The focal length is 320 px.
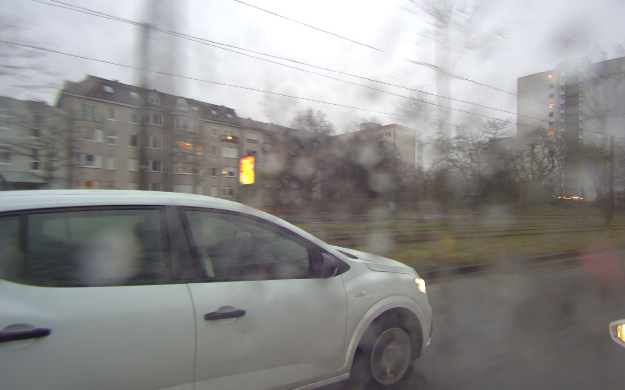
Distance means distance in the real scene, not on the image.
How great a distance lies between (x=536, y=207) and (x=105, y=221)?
5480 cm

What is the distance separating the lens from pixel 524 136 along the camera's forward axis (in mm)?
25968

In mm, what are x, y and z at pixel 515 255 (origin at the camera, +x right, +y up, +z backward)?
(4876, -1362, -7790)

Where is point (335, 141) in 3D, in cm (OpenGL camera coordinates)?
(211, 552, -3290)

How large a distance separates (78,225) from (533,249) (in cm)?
994

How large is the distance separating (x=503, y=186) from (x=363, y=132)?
89.7 ft

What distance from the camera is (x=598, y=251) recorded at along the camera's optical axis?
9.75m

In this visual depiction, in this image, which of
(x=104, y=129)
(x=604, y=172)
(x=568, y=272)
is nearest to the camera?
(x=568, y=272)

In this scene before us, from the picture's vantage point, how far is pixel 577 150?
30770mm

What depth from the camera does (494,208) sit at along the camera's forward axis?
141ft

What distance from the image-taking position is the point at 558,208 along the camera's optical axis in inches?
1851

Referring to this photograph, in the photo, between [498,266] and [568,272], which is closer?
[568,272]

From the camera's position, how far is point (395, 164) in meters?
41.3

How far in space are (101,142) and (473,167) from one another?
48.2 metres

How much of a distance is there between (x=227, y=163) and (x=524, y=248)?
44457mm

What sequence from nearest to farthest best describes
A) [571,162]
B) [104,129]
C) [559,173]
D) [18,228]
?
[18,228] → [571,162] → [104,129] → [559,173]

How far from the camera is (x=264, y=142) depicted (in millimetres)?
53458

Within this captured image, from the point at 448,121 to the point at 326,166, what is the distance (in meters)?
30.9

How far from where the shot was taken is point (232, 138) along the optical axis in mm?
48706

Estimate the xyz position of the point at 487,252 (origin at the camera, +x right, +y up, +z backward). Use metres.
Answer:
(4.23, -1.30, -7.85)

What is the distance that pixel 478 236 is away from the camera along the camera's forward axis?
11934 millimetres

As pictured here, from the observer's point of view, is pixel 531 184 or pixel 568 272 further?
pixel 531 184

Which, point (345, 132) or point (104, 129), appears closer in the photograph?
point (345, 132)
